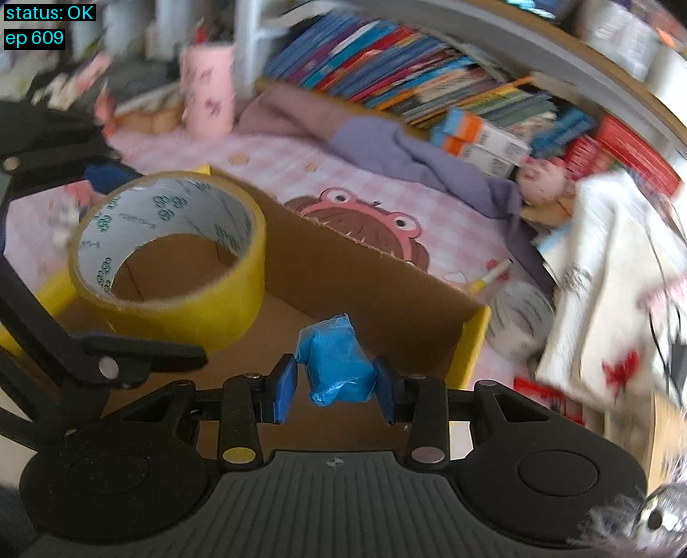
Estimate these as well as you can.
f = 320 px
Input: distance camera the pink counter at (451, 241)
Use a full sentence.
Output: Measured from the camera, the pink counter at (451, 241) is 402 mm away.
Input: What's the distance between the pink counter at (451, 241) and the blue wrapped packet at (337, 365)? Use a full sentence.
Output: The distance from the pink counter at (451, 241) to the blue wrapped packet at (337, 365) is 333 mm.
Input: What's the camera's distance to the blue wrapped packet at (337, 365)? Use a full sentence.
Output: Along the camera's viewing axis, the blue wrapped packet at (337, 365) is 122 mm out.
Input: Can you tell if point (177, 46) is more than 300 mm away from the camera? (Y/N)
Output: Y
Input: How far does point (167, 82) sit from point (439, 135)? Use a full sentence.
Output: Point (439, 135) and point (167, 82) are 606 mm apart.
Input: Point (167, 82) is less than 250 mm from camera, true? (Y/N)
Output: N
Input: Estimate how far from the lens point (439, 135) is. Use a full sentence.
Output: Point (439, 135) has a depth from the camera of 467 mm.
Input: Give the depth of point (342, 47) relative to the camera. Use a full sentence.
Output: The camera is separated from point (342, 47) by 486 mm.
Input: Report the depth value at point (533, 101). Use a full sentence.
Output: In this image, the depth of point (533, 101) is roughly 388 mm.
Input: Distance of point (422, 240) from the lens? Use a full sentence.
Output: The range from the camera to point (422, 240) is 392 mm.
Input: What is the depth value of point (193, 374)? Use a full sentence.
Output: The camera is separated from point (193, 374) by 243 mm.
